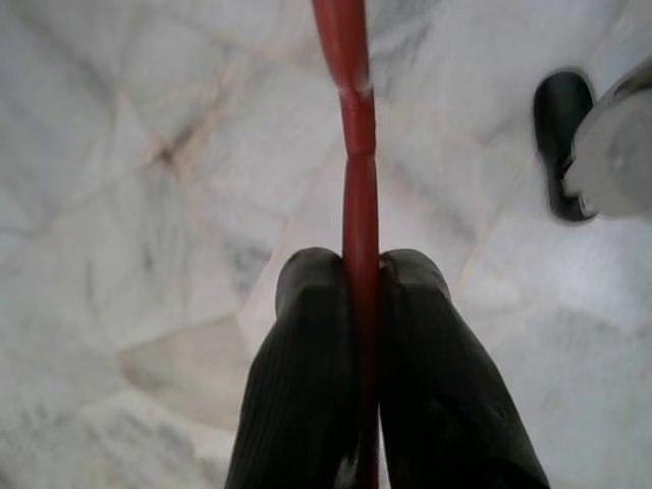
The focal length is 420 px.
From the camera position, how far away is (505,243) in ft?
1.950

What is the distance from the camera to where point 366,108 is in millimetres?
81

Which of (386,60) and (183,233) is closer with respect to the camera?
(386,60)

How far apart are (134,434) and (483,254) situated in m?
0.767

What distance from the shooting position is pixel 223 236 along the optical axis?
713mm

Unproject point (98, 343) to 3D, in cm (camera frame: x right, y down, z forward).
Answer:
(-47.4, 20.2, 84.1)

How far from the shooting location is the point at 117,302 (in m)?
0.822

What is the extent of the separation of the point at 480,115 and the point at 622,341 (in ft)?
1.231

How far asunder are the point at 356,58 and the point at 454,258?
0.574 meters

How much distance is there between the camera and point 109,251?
819mm

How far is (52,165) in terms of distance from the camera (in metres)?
0.853

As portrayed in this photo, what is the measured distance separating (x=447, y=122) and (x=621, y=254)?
0.973ft

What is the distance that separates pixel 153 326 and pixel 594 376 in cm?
75.8

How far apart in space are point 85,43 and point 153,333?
602mm

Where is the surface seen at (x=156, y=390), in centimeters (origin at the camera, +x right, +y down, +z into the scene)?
(-34.6, 29.1, 82.0)

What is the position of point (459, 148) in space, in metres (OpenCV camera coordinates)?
(0.186, -0.138, 0.587)

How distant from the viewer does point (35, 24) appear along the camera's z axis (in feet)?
2.811

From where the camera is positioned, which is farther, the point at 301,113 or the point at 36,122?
the point at 36,122

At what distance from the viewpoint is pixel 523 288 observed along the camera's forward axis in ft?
1.965

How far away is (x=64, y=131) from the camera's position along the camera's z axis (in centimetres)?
84.6

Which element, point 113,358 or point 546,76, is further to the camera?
point 113,358
